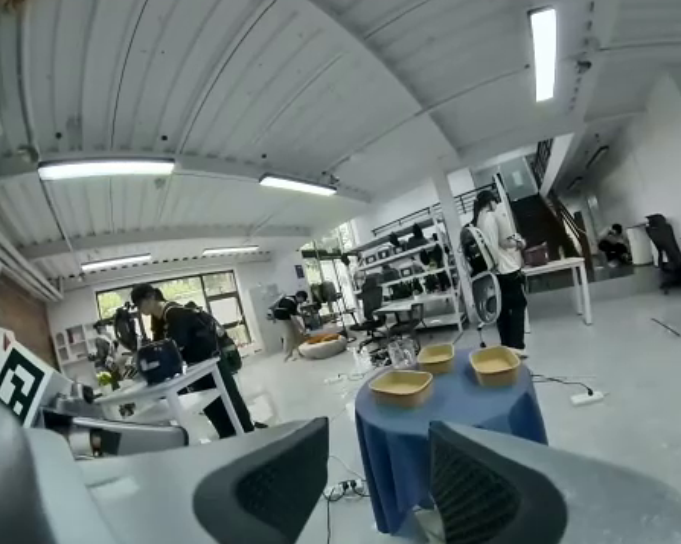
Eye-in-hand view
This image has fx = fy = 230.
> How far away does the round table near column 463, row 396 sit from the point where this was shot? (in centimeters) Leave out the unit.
43.6
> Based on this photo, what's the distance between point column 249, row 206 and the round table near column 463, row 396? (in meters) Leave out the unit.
4.150
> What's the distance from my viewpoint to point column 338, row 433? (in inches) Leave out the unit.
56.5
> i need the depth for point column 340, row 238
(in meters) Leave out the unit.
6.233
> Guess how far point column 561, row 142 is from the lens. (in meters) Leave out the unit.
2.898
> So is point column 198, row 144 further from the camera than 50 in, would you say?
Yes
